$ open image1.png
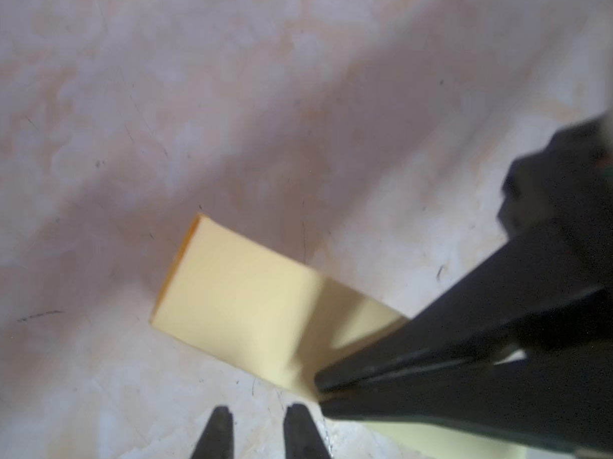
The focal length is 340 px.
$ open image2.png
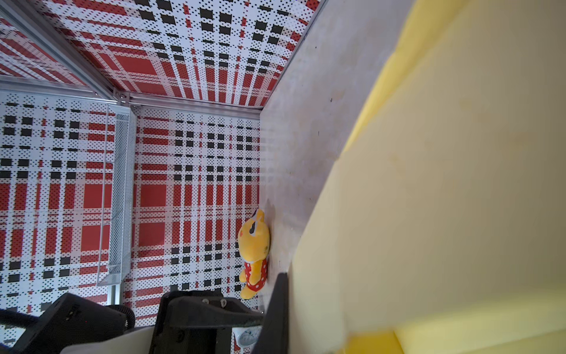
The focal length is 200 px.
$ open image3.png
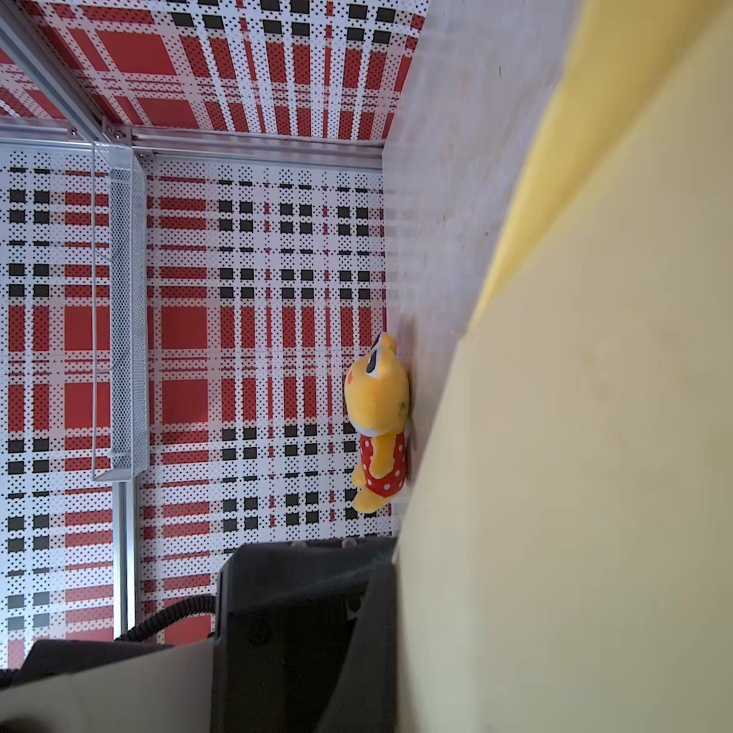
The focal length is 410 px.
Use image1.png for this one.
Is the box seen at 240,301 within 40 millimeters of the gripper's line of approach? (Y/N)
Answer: Y.
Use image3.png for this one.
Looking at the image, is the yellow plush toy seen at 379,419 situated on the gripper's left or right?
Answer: Should be left.
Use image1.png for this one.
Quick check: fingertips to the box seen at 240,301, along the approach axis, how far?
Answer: About 34 millimeters.
